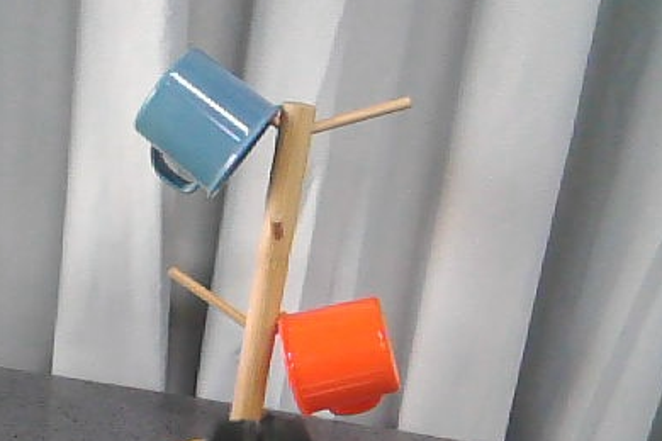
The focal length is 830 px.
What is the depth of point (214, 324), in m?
0.736
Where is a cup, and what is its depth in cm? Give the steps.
Location: (202, 119)
Opposite edges: (151, 92), (241, 159)
Apparent span = √((241 - 151)² + (159 - 92)²) = 112 px
Actual span ≈ 6.9 cm
Distance from the camera = focal length · actual span / apparent span = 830 · 6.9 / 112 = 51.1 cm
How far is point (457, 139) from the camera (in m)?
0.664
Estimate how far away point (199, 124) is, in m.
0.501
